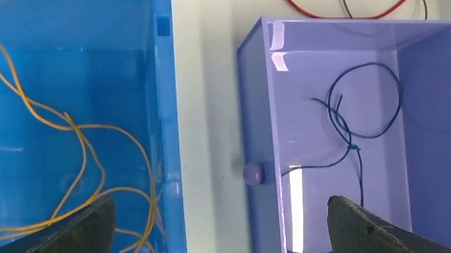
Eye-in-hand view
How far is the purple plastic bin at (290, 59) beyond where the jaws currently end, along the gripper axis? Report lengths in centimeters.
20.9 centimeters
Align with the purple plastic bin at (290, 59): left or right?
right
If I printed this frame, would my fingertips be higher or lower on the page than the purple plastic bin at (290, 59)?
lower
